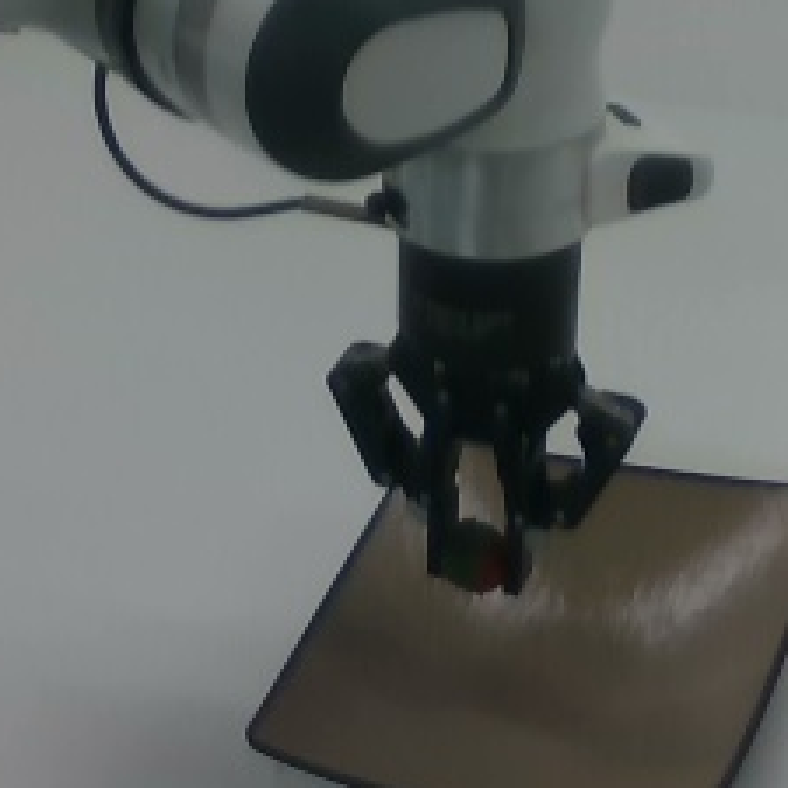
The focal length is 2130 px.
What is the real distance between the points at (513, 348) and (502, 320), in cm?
1.4
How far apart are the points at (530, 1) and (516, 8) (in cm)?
1.4
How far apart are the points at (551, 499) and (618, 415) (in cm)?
5.2
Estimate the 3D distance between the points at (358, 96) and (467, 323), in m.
0.15
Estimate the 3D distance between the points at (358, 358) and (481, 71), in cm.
20.5
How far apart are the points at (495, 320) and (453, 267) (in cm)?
2.7
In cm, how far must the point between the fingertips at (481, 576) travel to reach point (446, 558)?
1.7
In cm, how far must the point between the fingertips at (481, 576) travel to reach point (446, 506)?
3.8
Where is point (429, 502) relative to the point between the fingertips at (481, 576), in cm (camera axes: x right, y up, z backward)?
-2.3, 3.6, 2.3
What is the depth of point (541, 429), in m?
0.87
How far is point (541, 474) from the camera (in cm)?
90.7
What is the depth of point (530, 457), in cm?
89.3
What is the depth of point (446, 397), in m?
0.87
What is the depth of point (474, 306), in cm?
82.9
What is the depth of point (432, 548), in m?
0.92
